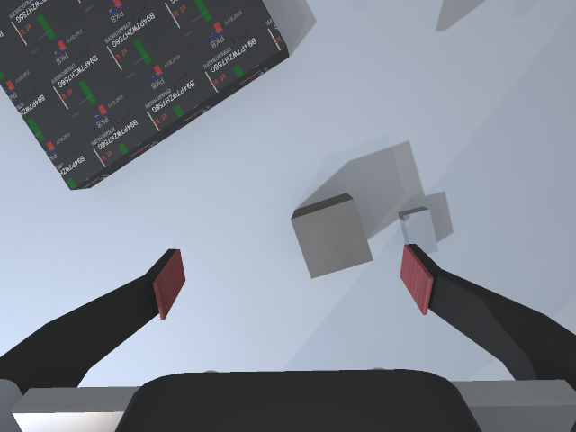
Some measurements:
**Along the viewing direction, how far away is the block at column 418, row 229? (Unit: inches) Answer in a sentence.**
Looking through the camera, the block at column 418, row 229 is about 10.1 in away.

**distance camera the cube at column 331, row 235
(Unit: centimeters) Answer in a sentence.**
The camera is separated from the cube at column 331, row 235 by 23.0 cm.

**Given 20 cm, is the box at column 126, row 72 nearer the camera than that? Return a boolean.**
False

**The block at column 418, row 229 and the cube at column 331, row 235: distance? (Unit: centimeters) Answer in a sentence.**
From the block at column 418, row 229 to the cube at column 331, row 235 it is 8.2 cm.

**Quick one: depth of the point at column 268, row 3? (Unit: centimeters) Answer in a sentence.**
The distance between the lens and the point at column 268, row 3 is 25.2 cm.

